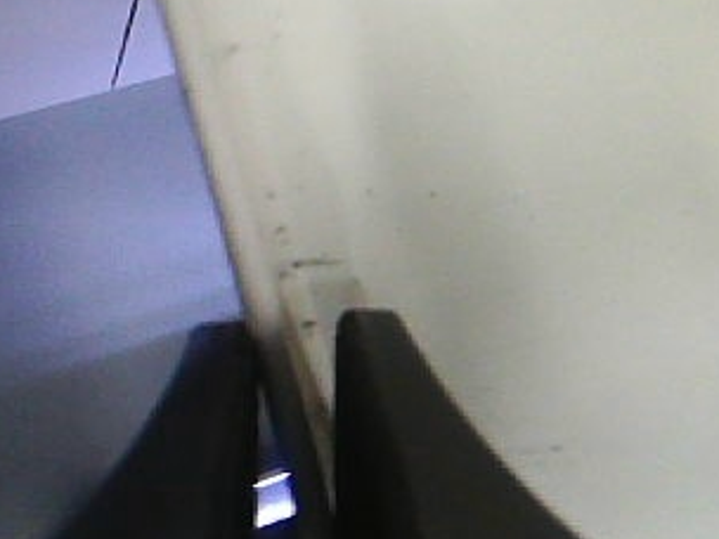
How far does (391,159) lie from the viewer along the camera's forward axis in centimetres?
13.7

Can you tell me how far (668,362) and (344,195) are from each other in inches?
1.77

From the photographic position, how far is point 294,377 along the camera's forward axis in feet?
0.420

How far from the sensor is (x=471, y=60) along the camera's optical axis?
13.8 centimetres

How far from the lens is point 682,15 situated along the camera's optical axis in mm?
145

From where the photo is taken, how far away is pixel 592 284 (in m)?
0.144

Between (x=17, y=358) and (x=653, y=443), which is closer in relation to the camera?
(x=653, y=443)

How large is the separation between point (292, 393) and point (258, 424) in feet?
0.109

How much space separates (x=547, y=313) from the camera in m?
0.143

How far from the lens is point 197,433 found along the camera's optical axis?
9.3 cm

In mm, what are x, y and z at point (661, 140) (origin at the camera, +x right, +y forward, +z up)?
(37, 145, 16)

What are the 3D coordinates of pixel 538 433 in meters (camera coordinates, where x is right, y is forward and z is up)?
(0.021, 0.143, -0.019)

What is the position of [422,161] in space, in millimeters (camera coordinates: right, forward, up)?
(7, 138, 13)

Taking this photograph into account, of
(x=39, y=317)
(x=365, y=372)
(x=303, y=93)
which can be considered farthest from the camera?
(x=39, y=317)

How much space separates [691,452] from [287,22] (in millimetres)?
71

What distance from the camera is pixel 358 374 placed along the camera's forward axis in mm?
103

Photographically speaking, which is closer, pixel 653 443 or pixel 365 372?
pixel 365 372

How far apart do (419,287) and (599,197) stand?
2.5 centimetres

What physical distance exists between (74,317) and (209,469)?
86.4cm

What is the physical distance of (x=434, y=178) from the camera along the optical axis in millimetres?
138

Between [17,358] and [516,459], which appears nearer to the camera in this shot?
[516,459]

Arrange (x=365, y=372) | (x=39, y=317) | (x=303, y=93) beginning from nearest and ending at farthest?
(x=365, y=372) → (x=303, y=93) → (x=39, y=317)

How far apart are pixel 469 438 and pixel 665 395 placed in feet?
0.199
